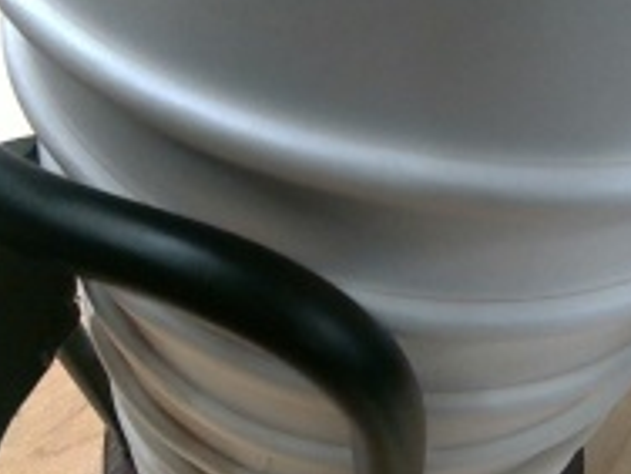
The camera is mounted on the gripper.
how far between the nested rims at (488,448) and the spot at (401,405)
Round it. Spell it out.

three centimetres

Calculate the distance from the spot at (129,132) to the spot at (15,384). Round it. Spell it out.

four centimetres

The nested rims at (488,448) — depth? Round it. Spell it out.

eight centimetres

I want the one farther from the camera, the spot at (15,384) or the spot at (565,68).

the spot at (15,384)

